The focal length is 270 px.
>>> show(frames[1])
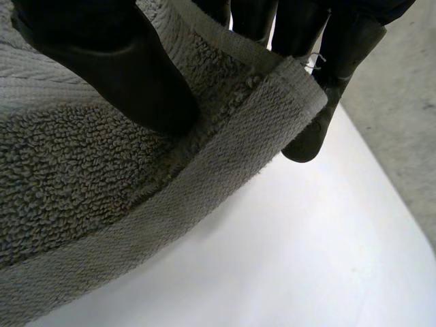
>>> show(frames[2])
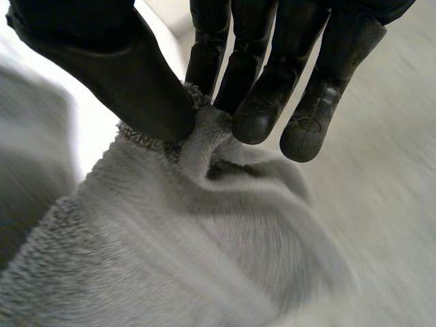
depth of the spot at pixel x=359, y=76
approximately 590 millimetres

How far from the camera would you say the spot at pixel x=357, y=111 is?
approximately 576 millimetres

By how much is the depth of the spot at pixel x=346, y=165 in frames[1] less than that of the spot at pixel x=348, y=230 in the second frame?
152 millimetres

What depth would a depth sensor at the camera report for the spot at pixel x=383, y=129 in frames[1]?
approximately 456 millimetres

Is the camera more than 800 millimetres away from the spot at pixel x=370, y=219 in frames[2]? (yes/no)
no

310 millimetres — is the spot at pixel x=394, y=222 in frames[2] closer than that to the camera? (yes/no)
no

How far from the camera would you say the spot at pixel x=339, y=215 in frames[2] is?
approximately 546 millimetres

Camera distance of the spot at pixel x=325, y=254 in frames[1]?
approximately 269 millimetres

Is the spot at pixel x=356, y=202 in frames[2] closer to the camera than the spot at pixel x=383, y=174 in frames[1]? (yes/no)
no

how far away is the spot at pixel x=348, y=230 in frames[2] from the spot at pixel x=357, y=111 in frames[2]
approximately 253 millimetres

